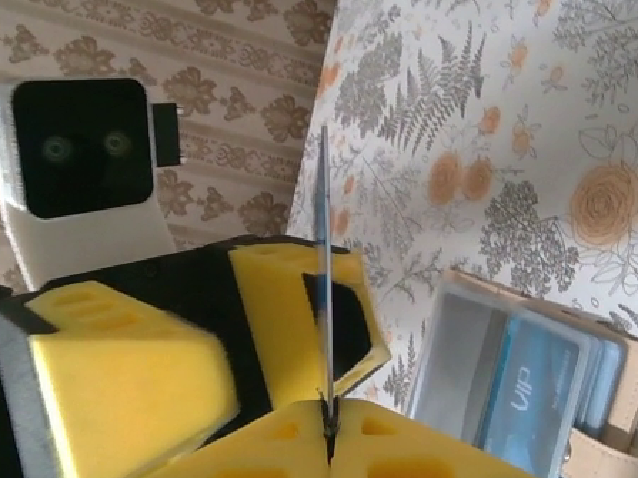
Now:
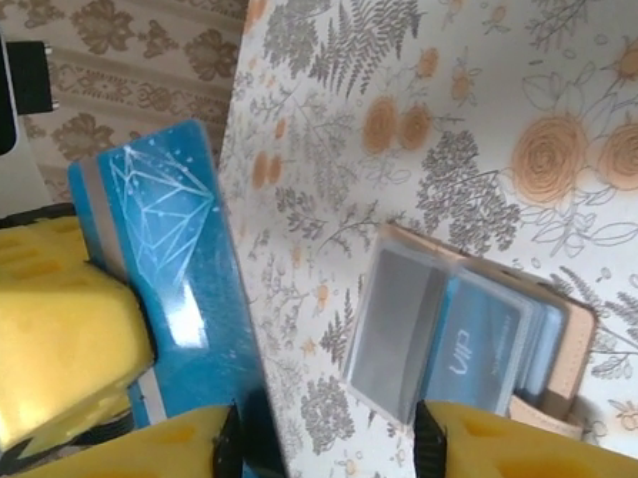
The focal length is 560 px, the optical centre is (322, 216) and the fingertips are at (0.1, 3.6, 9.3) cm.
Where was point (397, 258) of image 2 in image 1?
[460, 301]
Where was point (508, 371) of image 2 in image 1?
[568, 405]
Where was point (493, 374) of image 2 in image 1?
[553, 408]
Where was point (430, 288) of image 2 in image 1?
[491, 328]
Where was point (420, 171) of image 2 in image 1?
[483, 220]
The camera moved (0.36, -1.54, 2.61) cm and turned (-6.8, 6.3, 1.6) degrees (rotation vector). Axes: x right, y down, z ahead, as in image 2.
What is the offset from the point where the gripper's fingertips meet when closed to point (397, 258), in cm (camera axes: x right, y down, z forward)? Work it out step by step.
Same point in image 1: (460, 301)
Lens distortion: small
With the camera's turn undone = (460, 301) rotated by (6.8, -6.3, -1.6) degrees = (396, 230)
Parallax in y = 230 - 258 = -28 px
Pixels from centre = 230 - 216 = 14 px
Depth = (focal length * move down - pixels from centre * move ahead) / parallax = (560 * (-1.54) - 14 * 2.61) / (-28) = (-862.4 - 36.54) / (-28) = -898.94 / (-28) = 32.1 cm
Right of the camera = (x - centre x) * depth / focal length = (397 - 322) * 32.1 / 560 = 4.3 cm
Down from the camera = (y - centre y) * depth / focal length = (258 - 216) * 32.1 / 560 = 2.4 cm
Offset = (right, down, depth) - fingertips = (4.3, 2.4, 32.1) - (0.1, 3.6, 9.3) = (4.2, -1.2, 22.8) cm
Between the fingers? no
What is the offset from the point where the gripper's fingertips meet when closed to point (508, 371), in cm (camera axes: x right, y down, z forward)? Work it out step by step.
Same point in image 1: (568, 405)
Lens distortion: small
With the camera's turn undone = (568, 405) rotated by (6.8, -6.3, -1.6) degrees = (495, 322)
Parallax in y = 322 - 371 = -49 px
Pixels from centre = 322 - 216 = 106 px
Depth = (focal length * move down - pixels from centre * move ahead) / parallax = (560 * (-1.54) - 106 * 2.61) / (-49) = (-862.4 - 276.66) / (-49) = -1139.06 / (-49) = 23.2 cm
Right of the camera = (x - centre x) * depth / focal length = (508 - 322) * 23.2 / 560 = 7.7 cm
Down from the camera = (y - centre y) * depth / focal length = (371 - 216) * 23.2 / 560 = 6.4 cm
Offset = (right, down, depth) - fingertips = (7.7, 6.4, 23.2) - (0.1, 3.6, 9.3) = (7.6, 2.8, 13.9) cm
Between the fingers? no
